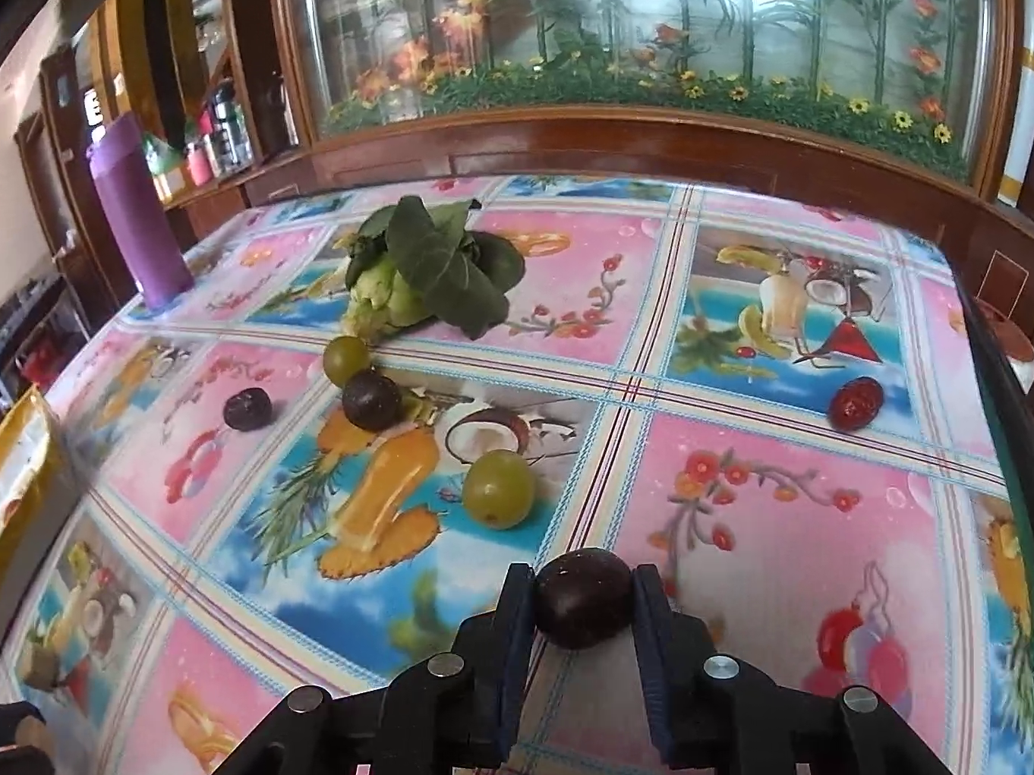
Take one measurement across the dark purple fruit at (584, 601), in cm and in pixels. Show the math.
Physical size ≈ 2.8 cm
Edge pixels: (584, 548), (584, 650)
Size in the image = 650 − 548 = 102 px
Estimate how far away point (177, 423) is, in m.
0.20
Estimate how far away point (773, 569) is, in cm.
13.8
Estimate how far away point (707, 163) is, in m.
0.84
